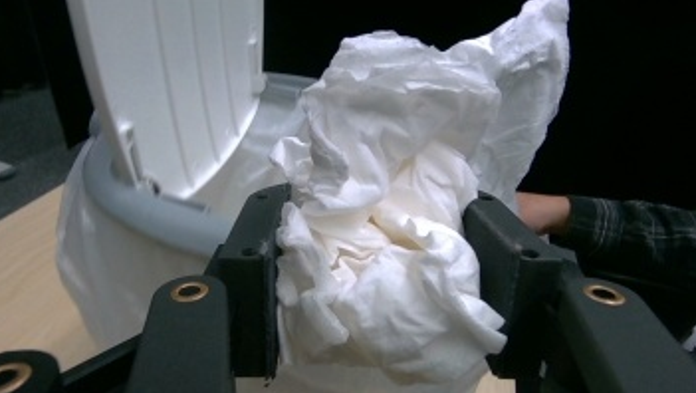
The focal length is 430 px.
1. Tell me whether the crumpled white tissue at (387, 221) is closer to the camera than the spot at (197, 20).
Yes
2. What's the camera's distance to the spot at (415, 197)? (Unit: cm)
Somewhere near 9.3 cm.
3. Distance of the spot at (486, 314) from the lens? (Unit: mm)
The depth is 76 mm.
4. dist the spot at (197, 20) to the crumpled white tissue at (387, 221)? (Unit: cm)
approx 17.1 cm
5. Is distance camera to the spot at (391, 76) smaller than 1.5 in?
No
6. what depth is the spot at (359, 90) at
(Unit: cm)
It's 9.3 cm away.
